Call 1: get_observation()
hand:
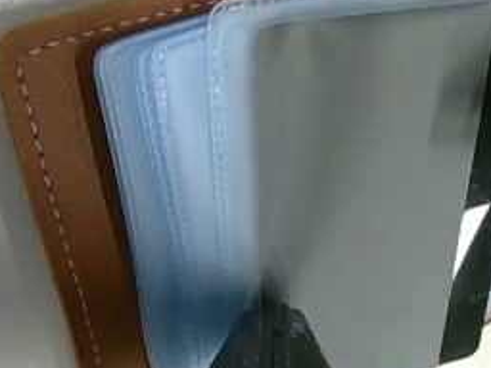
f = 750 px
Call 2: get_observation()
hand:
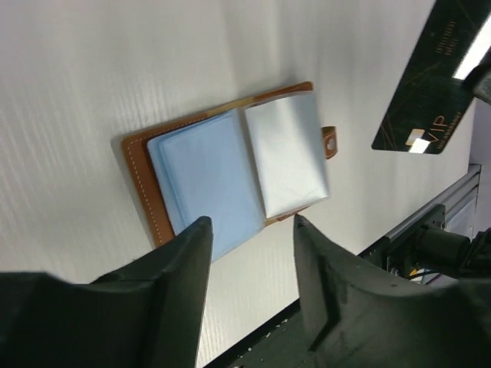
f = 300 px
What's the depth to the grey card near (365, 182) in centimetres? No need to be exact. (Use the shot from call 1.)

15 cm

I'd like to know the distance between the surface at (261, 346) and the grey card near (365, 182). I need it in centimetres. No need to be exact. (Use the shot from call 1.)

4 cm

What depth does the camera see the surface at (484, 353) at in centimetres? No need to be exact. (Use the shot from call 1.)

21 cm

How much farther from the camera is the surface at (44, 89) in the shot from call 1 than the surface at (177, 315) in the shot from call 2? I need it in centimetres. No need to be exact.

3 cm

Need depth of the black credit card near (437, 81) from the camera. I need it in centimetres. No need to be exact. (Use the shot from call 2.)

16 cm

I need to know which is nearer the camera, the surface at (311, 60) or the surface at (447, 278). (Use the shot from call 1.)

the surface at (311, 60)

